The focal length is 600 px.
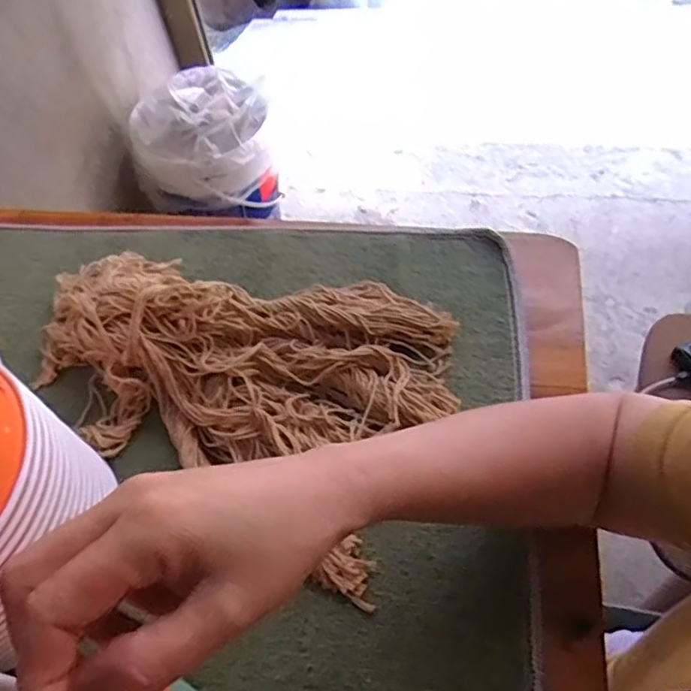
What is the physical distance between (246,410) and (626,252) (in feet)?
4.05

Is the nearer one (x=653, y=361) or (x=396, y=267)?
(x=396, y=267)

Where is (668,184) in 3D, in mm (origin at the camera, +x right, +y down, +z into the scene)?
(820, -409, 1511)

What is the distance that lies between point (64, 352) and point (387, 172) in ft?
4.05

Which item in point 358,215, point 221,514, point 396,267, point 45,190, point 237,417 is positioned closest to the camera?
point 221,514

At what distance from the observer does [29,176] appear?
105.5 centimetres

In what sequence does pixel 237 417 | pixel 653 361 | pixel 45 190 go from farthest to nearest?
1. pixel 45 190
2. pixel 653 361
3. pixel 237 417

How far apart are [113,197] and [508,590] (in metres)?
1.27

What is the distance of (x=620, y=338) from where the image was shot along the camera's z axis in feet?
4.16

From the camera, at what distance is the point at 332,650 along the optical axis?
0.36 m

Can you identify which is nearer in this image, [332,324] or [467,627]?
[467,627]

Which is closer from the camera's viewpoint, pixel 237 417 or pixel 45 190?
pixel 237 417

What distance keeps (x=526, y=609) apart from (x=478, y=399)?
0.480ft

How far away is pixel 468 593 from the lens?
0.38 metres

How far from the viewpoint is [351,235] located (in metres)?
0.56

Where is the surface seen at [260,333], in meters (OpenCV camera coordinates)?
(-0.067, -0.010, 0.467)

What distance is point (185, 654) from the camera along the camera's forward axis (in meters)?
0.20

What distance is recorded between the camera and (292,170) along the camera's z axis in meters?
1.70

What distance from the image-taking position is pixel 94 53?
120.9 cm

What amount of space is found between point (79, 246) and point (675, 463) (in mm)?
536

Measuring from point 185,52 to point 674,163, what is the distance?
1.29 m

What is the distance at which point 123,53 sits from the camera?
130.3 centimetres

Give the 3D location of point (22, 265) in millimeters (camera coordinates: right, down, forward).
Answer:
(-315, -78, 582)
